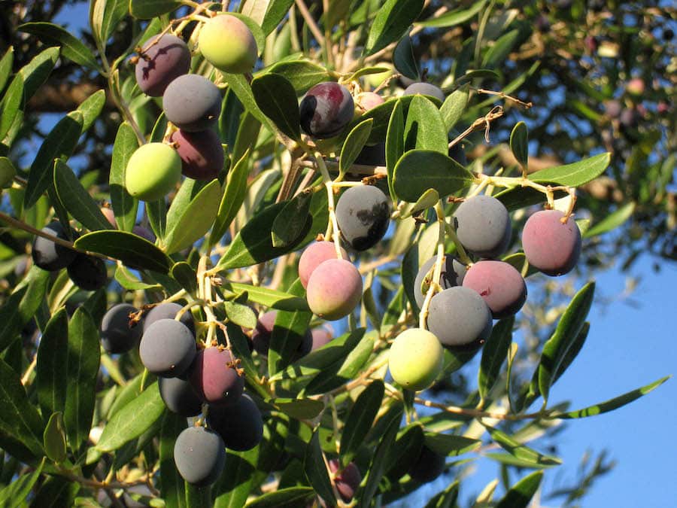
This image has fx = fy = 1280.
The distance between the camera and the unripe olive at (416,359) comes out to 36.3 cm.
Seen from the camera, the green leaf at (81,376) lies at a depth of 44.4 cm.
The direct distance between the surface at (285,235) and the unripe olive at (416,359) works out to 6.2 cm.
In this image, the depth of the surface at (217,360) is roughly 37.6 cm.
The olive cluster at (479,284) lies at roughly 37.6 cm from the camera.
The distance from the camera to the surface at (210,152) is 40.1 cm.
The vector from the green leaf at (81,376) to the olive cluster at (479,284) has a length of 15.1 cm.
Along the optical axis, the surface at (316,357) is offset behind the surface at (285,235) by 6.3 cm.
